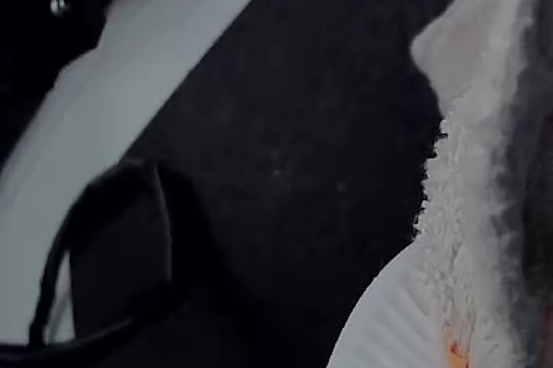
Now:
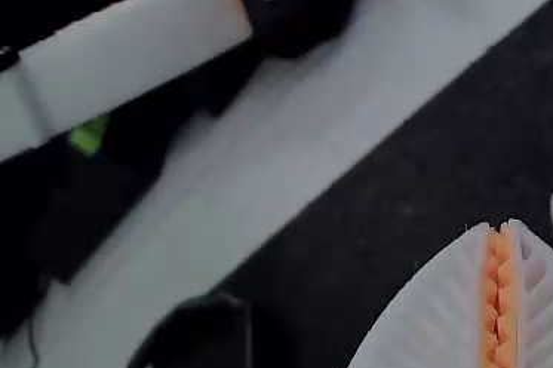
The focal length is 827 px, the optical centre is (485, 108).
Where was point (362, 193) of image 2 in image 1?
[235, 47]
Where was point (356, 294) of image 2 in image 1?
[241, 128]
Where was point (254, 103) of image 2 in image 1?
[125, 6]
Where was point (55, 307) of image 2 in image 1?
out of view
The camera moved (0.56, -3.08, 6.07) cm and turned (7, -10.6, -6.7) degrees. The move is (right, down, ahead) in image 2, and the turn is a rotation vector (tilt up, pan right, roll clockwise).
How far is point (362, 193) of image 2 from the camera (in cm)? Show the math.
In image 1: (235, 47)
Lens distortion: too large to triangulate
Depth by eye ≈ 38.7 cm
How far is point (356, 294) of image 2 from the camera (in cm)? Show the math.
In image 1: (241, 128)
Lens distortion: too large to triangulate
Depth by eye ≈ 34.0 cm
